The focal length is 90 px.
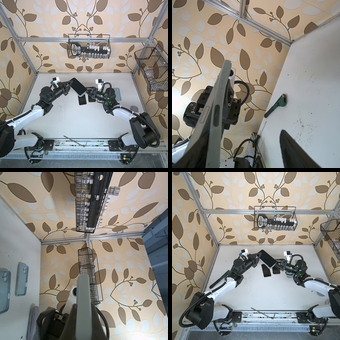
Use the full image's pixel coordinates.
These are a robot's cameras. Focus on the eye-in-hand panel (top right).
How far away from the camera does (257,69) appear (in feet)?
2.475

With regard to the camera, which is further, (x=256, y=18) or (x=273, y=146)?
(x=256, y=18)

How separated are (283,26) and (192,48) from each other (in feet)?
2.159

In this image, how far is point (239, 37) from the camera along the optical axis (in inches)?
27.74

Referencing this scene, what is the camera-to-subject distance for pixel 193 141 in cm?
7.5

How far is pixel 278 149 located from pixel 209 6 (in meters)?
0.936

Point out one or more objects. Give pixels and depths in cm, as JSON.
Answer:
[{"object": "pale grey-green phone case", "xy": [215, 110], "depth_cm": 9.0}]

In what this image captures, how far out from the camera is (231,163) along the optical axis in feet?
1.422

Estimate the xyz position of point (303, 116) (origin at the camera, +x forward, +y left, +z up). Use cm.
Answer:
(38.8, -18.0, -11.7)

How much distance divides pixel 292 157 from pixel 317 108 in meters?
0.327

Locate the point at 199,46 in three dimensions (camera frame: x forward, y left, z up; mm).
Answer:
(640, 411, 257)

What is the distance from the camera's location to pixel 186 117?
24.7 centimetres

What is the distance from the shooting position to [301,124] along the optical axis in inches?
15.13

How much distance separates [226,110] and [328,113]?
0.302 metres

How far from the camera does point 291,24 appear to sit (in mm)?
603

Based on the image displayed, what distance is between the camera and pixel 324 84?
1.185ft

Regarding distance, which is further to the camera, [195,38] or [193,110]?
[195,38]

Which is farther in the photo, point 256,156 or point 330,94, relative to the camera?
point 256,156
